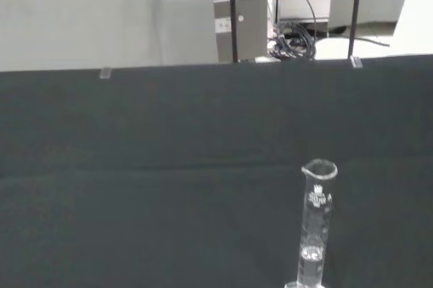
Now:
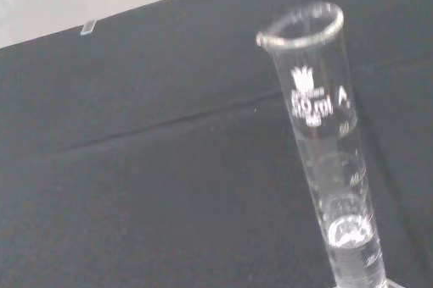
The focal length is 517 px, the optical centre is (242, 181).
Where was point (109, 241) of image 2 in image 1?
[146, 239]
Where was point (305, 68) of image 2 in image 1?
[319, 185]
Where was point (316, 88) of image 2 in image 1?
[321, 193]
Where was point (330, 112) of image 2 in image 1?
[324, 203]
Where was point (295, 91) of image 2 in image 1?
[312, 192]
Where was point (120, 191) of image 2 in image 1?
[150, 207]
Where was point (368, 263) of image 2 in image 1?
[318, 270]
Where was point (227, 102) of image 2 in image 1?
[221, 160]
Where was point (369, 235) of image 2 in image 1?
[320, 258]
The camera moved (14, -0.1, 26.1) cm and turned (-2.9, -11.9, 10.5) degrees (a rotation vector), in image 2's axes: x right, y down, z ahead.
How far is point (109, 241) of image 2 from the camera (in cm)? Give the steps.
Match in image 1: (146, 239)
Lens distortion: small
Corrected for the turn = (146, 239) rotated by (2.9, 11.9, -10.5) degrees = (264, 218)
Parallax in x = 264 - 109 = 155 px
Pixels from centre = 264 - 242 = 22 px
Depth = (focal length · move right - pixels from centre · move ahead) / parallax = (517 · 14 - 22 · 26.1) / 155 = (7238 - 574.2) / 155 = 6663.8 / 155 = 43.0 cm
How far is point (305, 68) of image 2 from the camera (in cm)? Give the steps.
Match in image 1: (319, 185)
Lens distortion: small
Corrected for the turn = (319, 185) rotated by (2.9, 11.9, -10.5) degrees = (431, 133)
Parallax in x = 431 - 305 = 126 px
Pixels from centre = 431 - 242 = 189 px
Depth = (focal length · move right - pixels from centre · move ahead) / parallax = (517 · 14 - 189 · 26.1) / 126 = (7238 - 4932.9) / 126 = 2305.1 / 126 = 18.3 cm
